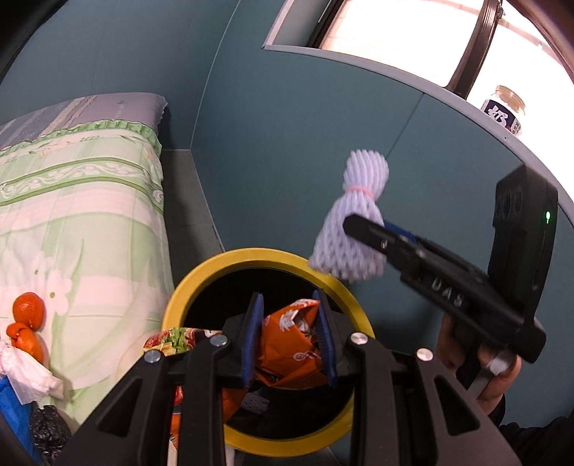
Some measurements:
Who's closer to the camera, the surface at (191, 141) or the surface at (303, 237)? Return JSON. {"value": "surface at (303, 237)"}
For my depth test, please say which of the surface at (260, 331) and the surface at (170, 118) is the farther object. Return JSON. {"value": "surface at (170, 118)"}
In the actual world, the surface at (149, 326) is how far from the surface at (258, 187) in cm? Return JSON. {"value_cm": 55.4}
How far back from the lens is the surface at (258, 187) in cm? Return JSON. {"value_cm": 68.6}
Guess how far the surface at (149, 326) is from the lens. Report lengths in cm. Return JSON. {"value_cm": 21.2}
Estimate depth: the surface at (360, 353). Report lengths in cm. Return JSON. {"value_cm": 7.1}
